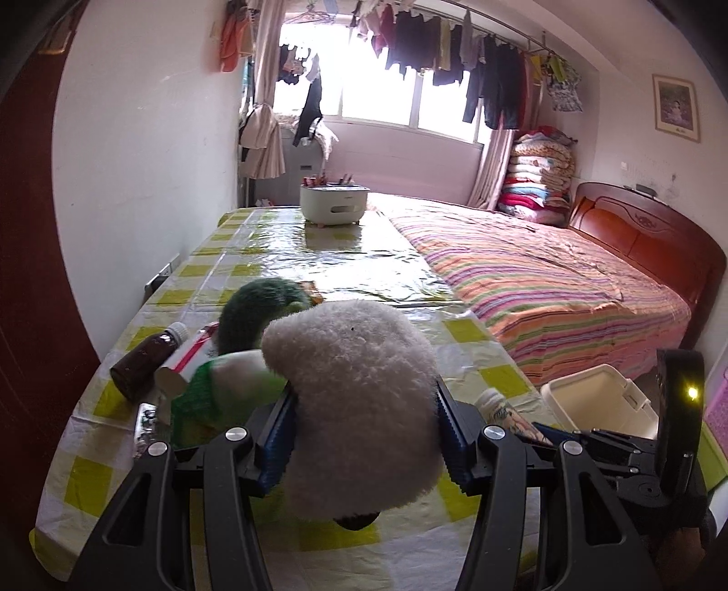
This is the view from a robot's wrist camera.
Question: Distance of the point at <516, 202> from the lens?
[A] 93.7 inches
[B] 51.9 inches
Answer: A

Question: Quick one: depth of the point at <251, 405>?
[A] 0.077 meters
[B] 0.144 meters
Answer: B

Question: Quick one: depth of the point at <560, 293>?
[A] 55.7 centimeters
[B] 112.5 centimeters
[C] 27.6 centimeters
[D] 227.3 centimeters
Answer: A

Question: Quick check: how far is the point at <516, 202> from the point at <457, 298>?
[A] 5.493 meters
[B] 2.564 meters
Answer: B

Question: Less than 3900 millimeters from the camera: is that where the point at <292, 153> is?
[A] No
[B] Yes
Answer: B

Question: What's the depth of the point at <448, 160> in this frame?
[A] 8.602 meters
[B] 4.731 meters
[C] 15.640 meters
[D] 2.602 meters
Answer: D

